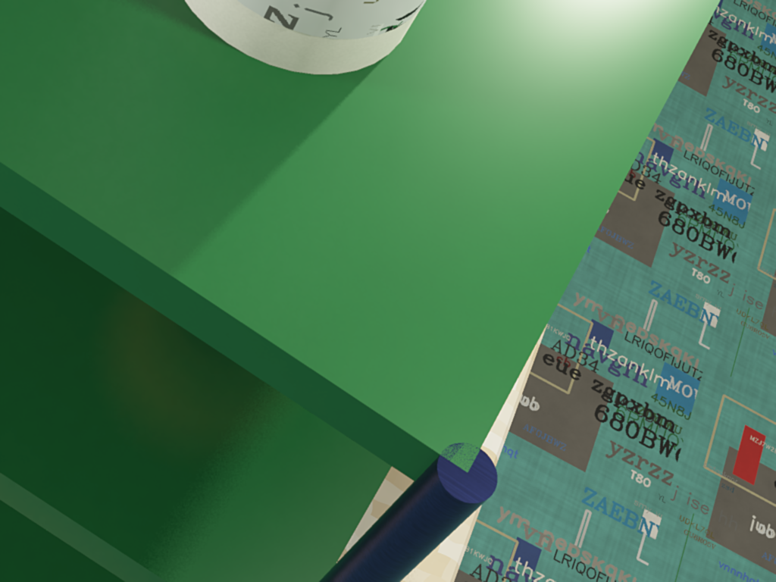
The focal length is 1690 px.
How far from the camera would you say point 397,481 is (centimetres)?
approx. 72.0cm
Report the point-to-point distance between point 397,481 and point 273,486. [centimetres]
approx. 20.2cm
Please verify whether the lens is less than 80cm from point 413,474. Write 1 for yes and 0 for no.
1
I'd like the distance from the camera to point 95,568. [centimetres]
approx. 63.5cm
